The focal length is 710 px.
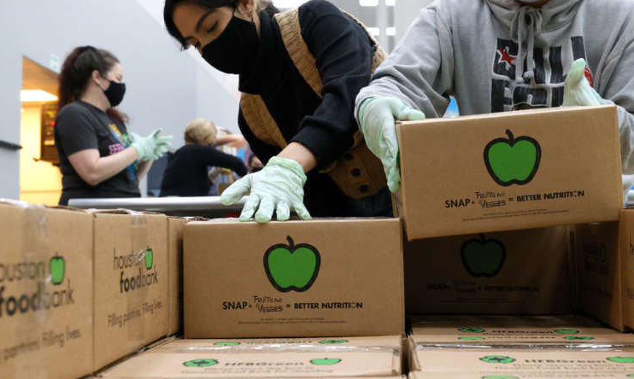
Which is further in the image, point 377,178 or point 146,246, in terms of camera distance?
point 377,178

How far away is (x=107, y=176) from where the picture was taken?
2.71 m

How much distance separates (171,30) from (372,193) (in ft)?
1.93

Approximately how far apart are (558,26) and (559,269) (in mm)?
469

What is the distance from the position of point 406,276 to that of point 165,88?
17.5 feet

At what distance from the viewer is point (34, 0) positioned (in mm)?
3654

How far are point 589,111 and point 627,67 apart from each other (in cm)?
33

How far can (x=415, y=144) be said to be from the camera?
1.03 m

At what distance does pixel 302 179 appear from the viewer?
128 cm

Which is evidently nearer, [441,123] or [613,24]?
[441,123]

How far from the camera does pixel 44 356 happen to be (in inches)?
29.9

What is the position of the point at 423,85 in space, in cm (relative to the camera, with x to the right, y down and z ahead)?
(21, -20, 135)

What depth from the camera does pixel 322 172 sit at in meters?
1.50

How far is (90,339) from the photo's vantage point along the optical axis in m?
0.86

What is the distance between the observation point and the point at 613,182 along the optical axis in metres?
1.02

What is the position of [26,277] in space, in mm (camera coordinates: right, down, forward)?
(-290, 88, 734)

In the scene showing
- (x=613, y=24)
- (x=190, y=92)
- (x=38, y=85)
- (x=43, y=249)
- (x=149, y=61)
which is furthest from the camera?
(x=190, y=92)

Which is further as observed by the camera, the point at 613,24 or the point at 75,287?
the point at 613,24

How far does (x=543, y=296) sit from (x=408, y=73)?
48 centimetres

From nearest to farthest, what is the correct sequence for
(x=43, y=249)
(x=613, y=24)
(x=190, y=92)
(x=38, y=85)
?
(x=43, y=249) → (x=613, y=24) → (x=38, y=85) → (x=190, y=92)

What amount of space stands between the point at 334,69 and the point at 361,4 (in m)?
9.27

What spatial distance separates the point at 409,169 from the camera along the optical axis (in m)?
1.03

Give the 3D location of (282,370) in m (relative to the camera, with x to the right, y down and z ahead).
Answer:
(-0.04, 0.21, 0.84)
